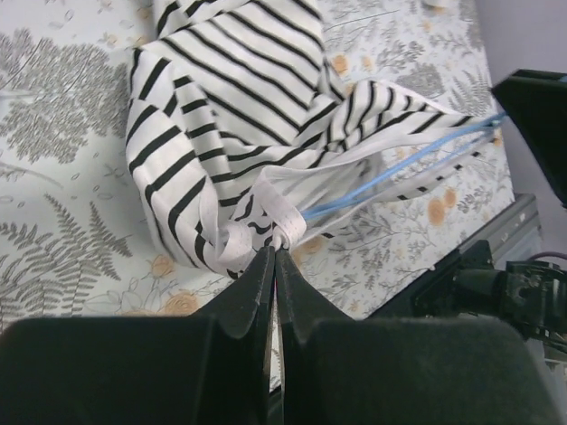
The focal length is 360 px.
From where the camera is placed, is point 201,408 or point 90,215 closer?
point 201,408

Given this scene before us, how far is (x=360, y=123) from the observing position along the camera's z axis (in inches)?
11.79

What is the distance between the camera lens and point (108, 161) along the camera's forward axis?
26.0 cm

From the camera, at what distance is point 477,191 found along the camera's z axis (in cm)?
55.5

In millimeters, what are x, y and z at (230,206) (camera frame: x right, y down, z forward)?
(-39, -4, 259)

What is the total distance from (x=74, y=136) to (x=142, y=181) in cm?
8.8

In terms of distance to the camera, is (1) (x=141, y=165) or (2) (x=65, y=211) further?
(2) (x=65, y=211)

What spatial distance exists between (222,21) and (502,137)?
1.771ft

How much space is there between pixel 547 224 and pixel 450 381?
0.80 meters

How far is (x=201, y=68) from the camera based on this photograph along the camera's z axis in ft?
0.88

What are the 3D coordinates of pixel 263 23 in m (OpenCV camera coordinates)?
(-0.016, -0.154, 0.288)

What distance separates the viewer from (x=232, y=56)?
277 millimetres

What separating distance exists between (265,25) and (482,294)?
1.354ft

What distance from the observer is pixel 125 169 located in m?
0.27

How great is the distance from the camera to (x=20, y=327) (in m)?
0.03

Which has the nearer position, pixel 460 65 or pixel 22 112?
pixel 22 112

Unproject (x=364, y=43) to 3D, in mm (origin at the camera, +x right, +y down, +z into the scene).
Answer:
(96, -200, 419)

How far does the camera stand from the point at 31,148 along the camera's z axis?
23.4cm

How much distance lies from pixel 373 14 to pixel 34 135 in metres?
0.39

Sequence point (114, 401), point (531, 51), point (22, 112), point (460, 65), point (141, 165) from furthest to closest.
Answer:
point (531, 51) → point (460, 65) → point (22, 112) → point (141, 165) → point (114, 401)

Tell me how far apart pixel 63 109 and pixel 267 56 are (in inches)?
6.20

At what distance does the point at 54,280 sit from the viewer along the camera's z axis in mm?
239

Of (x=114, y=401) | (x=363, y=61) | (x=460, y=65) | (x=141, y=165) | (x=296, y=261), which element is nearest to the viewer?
(x=114, y=401)
